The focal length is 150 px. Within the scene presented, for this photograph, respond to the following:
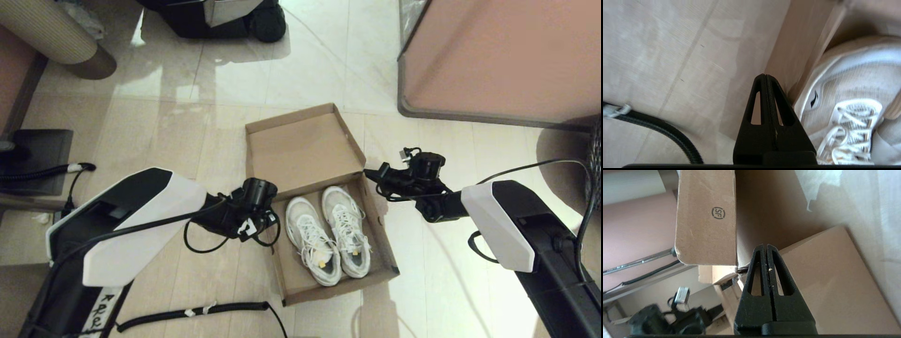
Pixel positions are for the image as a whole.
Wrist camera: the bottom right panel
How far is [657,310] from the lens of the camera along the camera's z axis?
1.133ft

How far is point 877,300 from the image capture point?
15.4 centimetres

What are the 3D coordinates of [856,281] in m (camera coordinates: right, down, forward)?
(0.106, 0.028, 0.152)

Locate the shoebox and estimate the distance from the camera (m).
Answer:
[812, 270], 0.146 m

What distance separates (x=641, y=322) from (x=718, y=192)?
1.116 feet

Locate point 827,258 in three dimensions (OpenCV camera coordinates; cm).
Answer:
(7.6, 0.4, 15.2)

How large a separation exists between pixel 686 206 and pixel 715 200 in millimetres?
24

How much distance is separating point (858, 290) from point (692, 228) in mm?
168

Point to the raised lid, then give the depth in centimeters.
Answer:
[706,216], 12.5 centimeters

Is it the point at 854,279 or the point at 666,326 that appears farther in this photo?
the point at 666,326

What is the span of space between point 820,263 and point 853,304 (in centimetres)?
5.1

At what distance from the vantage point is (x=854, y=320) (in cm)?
14.3

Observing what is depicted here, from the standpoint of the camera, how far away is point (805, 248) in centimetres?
14.8

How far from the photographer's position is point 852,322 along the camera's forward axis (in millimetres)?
143

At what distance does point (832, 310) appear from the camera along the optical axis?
141 mm

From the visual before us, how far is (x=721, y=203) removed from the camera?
13.1 centimetres

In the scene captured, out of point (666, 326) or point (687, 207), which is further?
point (666, 326)

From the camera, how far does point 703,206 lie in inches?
4.98
